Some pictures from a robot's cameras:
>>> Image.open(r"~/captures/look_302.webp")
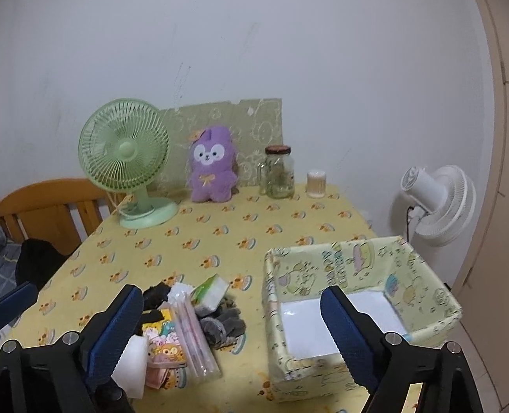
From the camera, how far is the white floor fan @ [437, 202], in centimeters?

That's 61.0 centimeters.

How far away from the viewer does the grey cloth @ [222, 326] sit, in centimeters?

Looks like 25.3 centimeters.

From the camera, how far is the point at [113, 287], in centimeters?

The camera is 36.0 centimeters from the point at [113, 287].

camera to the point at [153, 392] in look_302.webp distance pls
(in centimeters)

The depth is 19.2 centimeters.

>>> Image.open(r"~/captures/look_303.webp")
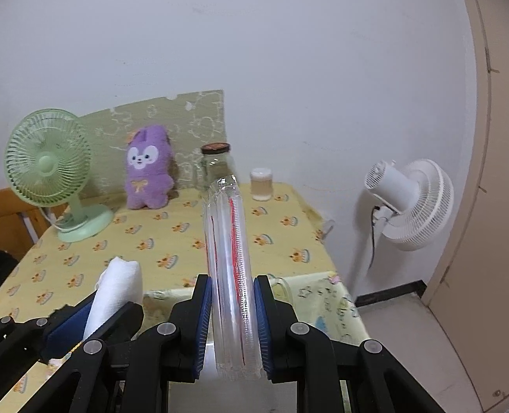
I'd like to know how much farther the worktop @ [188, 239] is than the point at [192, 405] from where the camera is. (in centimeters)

Roughly 28.6 centimeters.

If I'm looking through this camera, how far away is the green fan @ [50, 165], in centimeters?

Estimated at 34.1 centimeters.

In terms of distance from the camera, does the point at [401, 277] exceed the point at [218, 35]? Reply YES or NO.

YES

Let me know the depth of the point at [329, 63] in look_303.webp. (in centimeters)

About 58.0 centimeters.

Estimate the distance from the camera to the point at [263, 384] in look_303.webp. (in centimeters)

Maybe 20.1 centimeters.

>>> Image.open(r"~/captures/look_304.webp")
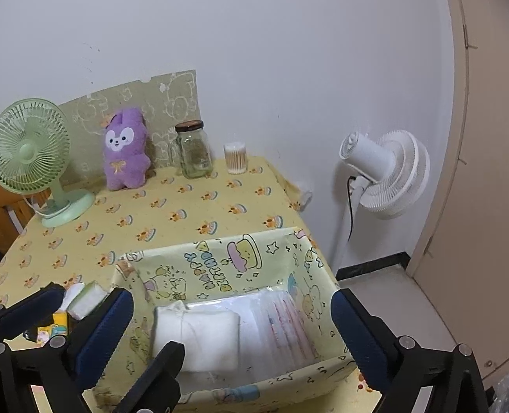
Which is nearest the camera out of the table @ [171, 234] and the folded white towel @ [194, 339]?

Closer: the folded white towel

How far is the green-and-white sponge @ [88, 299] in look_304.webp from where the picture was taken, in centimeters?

21.6 centimeters from the camera.

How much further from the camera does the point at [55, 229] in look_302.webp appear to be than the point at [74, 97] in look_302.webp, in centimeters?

It's 17.7 centimeters farther away.

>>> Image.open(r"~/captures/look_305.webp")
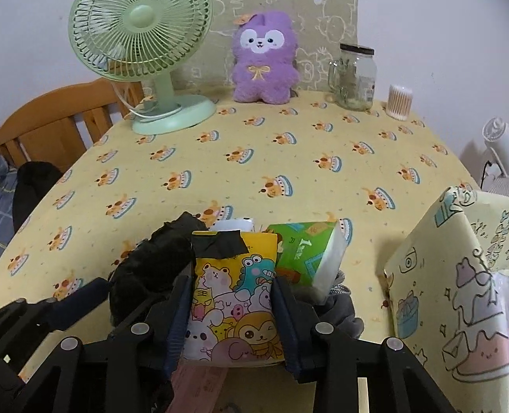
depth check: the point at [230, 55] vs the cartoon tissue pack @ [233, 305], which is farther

Farther: the point at [230, 55]

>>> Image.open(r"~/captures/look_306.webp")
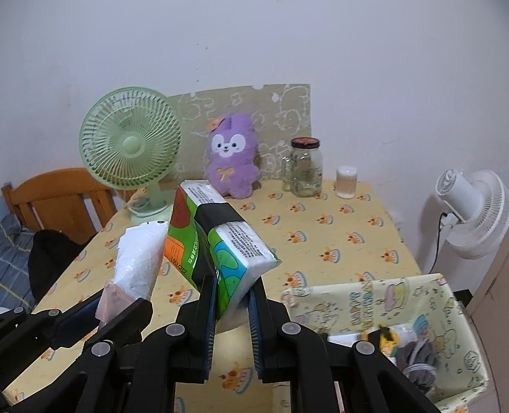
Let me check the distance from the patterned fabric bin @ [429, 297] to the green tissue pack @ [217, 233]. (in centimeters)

26.7 centimeters or so.

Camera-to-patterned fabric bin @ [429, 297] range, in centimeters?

Roughly 21.5 centimeters from the viewpoint.

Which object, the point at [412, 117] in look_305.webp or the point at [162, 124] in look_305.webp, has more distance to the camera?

The point at [412, 117] in look_305.webp is further away.

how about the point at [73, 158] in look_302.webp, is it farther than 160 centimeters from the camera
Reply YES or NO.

NO

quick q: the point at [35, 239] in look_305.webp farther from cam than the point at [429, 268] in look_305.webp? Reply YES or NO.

YES

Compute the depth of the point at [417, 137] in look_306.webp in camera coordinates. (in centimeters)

60.2 centimeters.

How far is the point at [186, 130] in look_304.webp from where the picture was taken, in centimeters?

Approximately 53.9 centimeters.

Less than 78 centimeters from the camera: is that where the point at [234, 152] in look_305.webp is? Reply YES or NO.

YES

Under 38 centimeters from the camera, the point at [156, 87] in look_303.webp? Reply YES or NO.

NO

